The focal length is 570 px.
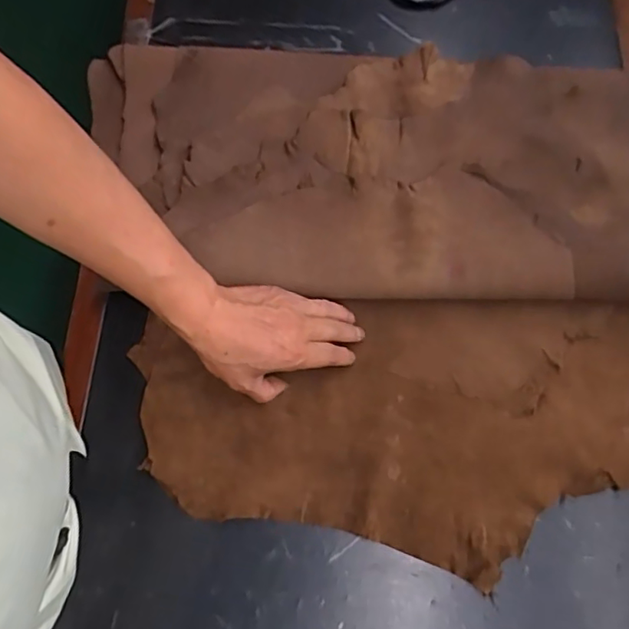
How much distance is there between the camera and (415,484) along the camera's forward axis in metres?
0.516

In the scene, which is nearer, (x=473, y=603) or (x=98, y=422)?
(x=473, y=603)

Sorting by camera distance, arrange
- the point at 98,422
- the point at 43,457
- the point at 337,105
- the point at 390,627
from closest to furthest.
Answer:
the point at 43,457, the point at 390,627, the point at 98,422, the point at 337,105

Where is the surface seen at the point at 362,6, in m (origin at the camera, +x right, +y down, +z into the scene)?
(0.063, -0.400, 0.767)

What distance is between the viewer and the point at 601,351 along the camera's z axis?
0.570 m

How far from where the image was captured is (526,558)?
0.495 m

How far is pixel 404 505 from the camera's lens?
511mm

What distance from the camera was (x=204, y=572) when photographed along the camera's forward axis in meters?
0.495

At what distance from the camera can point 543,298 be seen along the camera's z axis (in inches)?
22.67

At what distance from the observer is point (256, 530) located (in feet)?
1.657

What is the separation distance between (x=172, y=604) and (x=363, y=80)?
21.66 inches

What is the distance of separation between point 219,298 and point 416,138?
0.965 ft

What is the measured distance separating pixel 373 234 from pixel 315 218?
0.061 m

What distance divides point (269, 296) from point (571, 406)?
0.310 meters

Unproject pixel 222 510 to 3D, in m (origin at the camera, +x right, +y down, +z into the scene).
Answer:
(-0.083, 0.176, 0.508)

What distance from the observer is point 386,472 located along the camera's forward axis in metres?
0.519

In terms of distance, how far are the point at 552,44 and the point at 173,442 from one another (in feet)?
2.433

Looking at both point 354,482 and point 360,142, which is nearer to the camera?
point 354,482

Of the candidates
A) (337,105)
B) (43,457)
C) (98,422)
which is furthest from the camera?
(337,105)

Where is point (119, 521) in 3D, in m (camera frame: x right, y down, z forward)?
(-0.173, 0.184, 0.506)

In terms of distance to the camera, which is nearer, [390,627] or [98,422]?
[390,627]

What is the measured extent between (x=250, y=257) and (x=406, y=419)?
220 mm

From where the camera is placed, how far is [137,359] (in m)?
0.558
